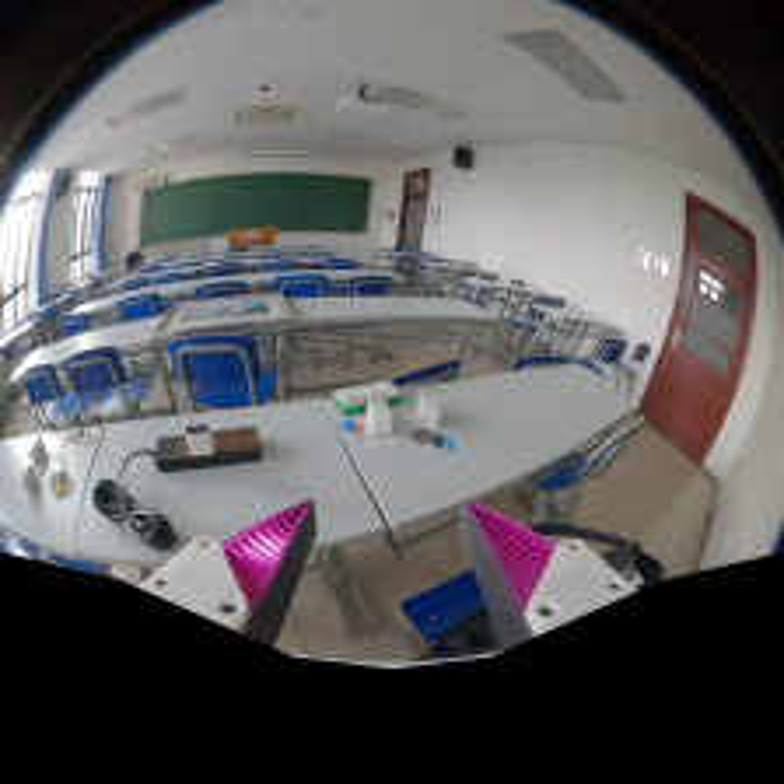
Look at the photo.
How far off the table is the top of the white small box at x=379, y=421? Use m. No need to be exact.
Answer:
0.05 m.
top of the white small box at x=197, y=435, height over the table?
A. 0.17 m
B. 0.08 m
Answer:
B
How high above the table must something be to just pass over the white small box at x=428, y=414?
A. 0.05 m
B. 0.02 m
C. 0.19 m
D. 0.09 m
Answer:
A
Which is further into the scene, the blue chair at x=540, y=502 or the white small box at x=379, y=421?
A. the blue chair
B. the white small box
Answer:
A
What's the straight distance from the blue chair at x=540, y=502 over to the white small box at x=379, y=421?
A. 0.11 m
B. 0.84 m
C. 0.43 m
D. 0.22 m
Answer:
B
